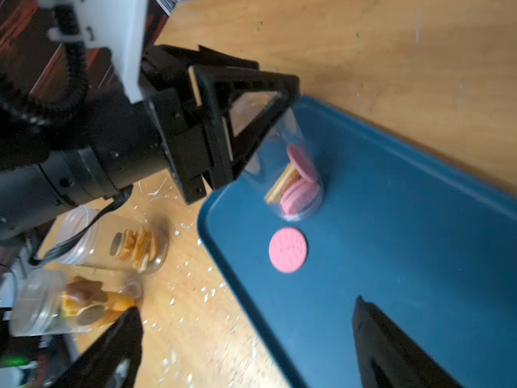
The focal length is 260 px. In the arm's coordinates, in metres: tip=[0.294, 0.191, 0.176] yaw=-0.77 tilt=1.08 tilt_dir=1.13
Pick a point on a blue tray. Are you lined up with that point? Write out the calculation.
Blue tray: pixel (428, 263)
Where the gripper would land if lowered vertically: (347, 327)
Gap right in the image ≈ 0.071 m
Gap up in the image ≈ 0.041 m
Image right, in the arm's axes = (cos(yaw), sin(yaw)) = (cos(-0.77), sin(-0.77)) = (0.718, -0.696)
Image up, in the arm's axes = (-sin(yaw), cos(yaw)) = (0.696, 0.718)
Move = gap right × image right + gap up × image up = 0.071 × (0.718, -0.696) + 0.041 × (0.696, 0.718) = (0.080, -0.020) m
New position = tip + move = (0.294, 0.191) + (0.080, -0.020) = (0.374, 0.171) m
Length of the move = √(0.080² + (-0.020)²) = 0.082 m
Lined up (within 0.02 m)? 0.082 ≥ 0.02, so no
